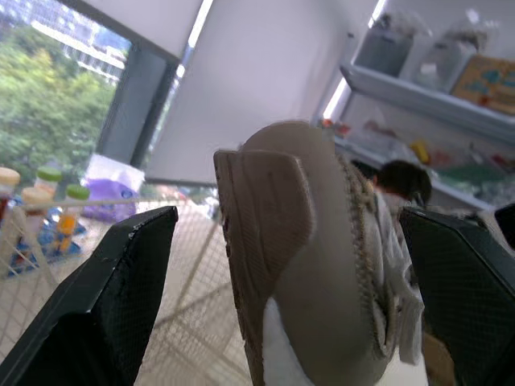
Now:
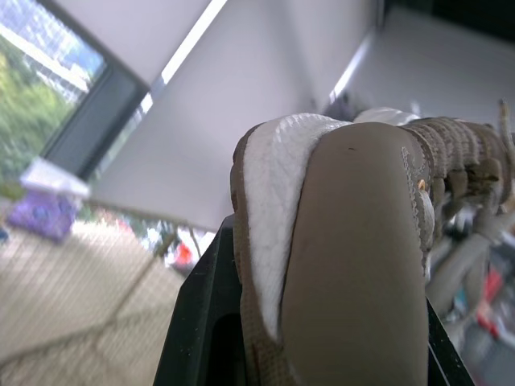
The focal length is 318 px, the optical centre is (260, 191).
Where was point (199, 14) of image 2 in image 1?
out of view
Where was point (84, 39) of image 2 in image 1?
[112, 20]
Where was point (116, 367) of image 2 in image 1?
[195, 333]
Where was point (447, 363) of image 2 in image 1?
on the gripper
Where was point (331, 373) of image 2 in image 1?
on the gripper
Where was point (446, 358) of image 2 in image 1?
on the gripper
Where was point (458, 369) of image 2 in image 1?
on the gripper
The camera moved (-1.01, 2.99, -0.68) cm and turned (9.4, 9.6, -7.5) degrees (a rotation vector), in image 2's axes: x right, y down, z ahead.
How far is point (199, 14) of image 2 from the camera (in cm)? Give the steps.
In image 1: out of view, so can't triangulate
Depth ≈ 110.7 cm
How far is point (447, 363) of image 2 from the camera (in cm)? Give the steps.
In image 1: it moves with the camera, so can't triangulate
Depth ≈ 6.0 cm
